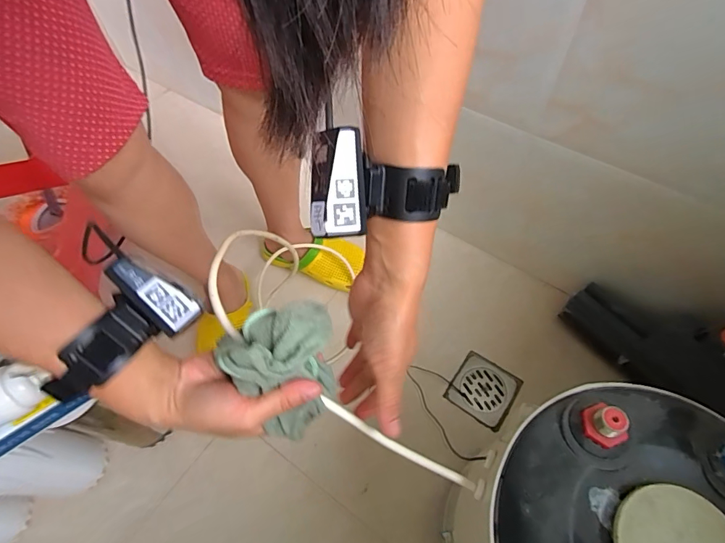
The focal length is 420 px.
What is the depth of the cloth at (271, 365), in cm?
30.9
